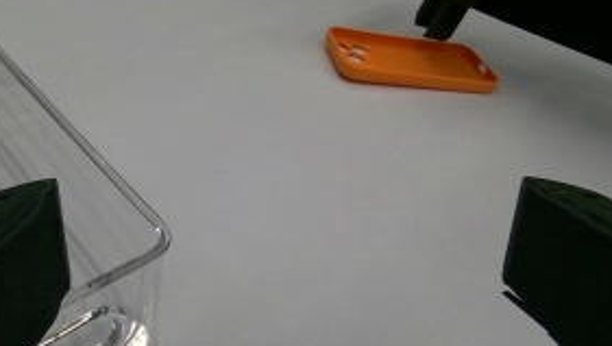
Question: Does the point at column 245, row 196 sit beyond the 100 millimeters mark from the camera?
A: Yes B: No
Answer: A

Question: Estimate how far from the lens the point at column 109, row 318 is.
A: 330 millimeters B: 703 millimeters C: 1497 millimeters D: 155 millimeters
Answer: D

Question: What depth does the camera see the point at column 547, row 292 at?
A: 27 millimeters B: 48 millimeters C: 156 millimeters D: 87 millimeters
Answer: D

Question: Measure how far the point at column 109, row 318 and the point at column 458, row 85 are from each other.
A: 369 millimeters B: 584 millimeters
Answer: A

